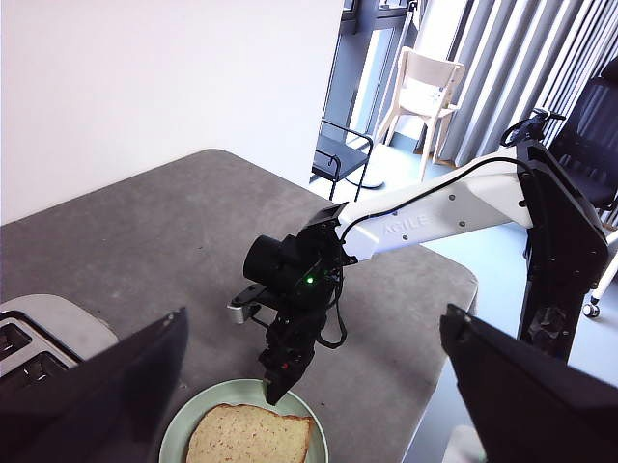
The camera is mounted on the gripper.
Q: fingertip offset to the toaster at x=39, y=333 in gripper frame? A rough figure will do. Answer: Left by 27 cm, down by 17 cm, forward by 25 cm
